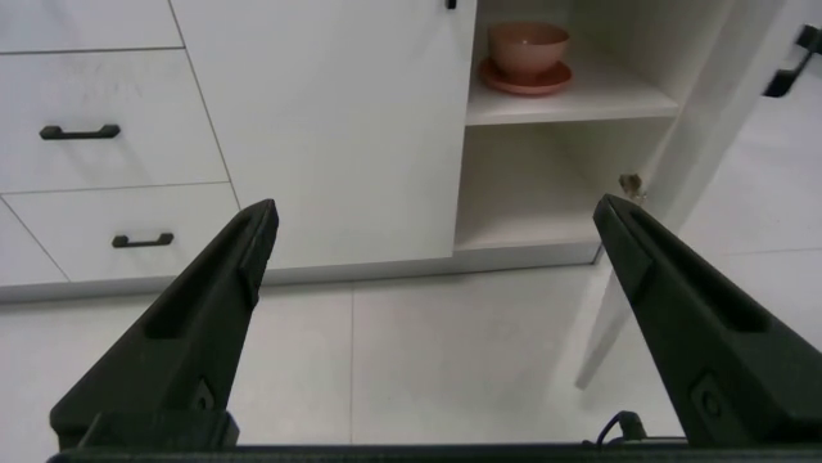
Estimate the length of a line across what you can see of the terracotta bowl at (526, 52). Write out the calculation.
Actual size ≈ 12.8 cm
Endpoints: (489, 52), (564, 52)
Size in pixels = 564 − 489 = 75 px
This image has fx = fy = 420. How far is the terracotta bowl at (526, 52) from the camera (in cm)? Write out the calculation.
Distance = focal length × actual size / size in pixels = 420 × 12.8 / 75 = 71.7 cm
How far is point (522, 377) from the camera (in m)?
0.78
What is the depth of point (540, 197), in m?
0.96
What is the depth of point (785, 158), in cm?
130.1
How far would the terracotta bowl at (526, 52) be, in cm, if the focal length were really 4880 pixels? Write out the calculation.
Distance = focal length × actual size / size in pixels = 4880 × 12.8 / 75 = 832.9 cm
